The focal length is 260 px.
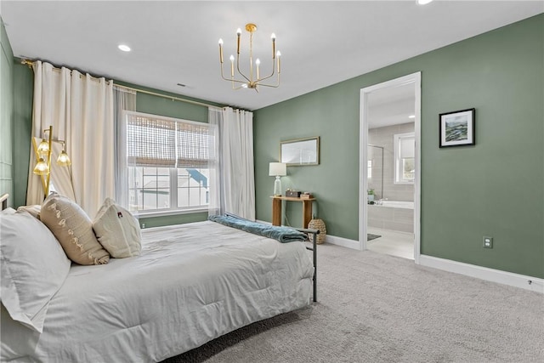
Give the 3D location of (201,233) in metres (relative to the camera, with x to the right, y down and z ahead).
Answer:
(-0.64, 0.47, 2.40)

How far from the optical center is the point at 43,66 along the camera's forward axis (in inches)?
136

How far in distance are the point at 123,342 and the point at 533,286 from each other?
3.54m

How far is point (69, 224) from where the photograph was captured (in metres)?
1.50

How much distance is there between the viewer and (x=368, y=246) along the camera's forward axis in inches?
172

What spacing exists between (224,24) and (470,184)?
10.6 feet

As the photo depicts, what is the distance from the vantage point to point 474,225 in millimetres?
2971

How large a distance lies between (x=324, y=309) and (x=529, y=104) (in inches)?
112

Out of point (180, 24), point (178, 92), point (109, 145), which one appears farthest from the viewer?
point (178, 92)

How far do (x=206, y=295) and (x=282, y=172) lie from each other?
3639 mm

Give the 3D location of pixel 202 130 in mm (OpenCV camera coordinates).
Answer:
(-1382, -1017, 5230)

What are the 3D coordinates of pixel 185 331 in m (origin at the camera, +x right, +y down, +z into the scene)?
(-0.49, 0.86, 1.50)

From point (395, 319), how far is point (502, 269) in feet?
5.32

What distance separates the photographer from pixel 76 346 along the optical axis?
1149 mm

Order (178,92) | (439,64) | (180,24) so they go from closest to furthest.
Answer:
(180,24), (439,64), (178,92)

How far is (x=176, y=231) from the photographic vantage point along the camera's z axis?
248 cm

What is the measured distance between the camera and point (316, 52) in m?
3.28

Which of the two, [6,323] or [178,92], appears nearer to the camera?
[6,323]

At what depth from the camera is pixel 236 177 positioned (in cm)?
559

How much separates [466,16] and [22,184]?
5.47m

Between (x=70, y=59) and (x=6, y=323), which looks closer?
(x=6, y=323)

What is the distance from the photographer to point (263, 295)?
6.08 ft
